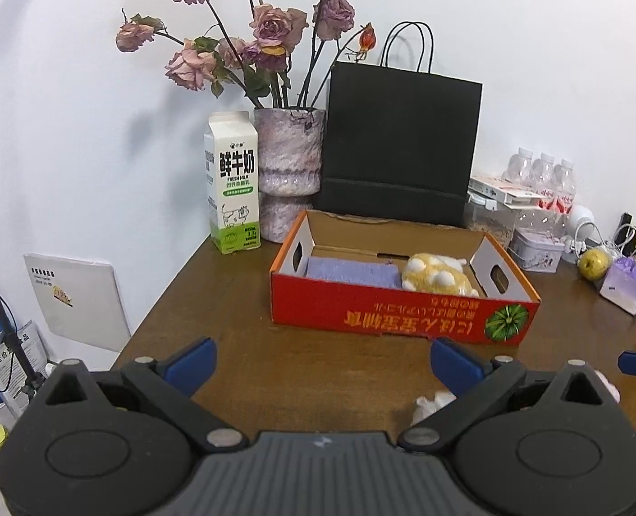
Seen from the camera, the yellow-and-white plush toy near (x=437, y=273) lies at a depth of 41cm.
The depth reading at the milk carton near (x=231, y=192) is 52cm.
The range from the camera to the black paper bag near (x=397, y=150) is 52cm.
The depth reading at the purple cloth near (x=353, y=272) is 49cm.
